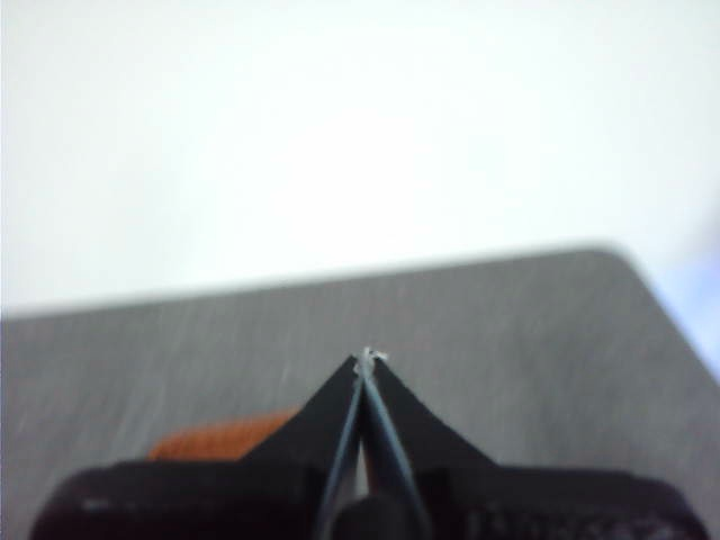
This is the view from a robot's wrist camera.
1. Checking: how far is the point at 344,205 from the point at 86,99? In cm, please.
35.2
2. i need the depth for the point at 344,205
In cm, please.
74.5
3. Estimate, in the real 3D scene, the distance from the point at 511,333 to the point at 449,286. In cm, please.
13.3
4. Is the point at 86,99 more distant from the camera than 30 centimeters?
yes
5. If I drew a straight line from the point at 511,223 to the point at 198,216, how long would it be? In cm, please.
47.1
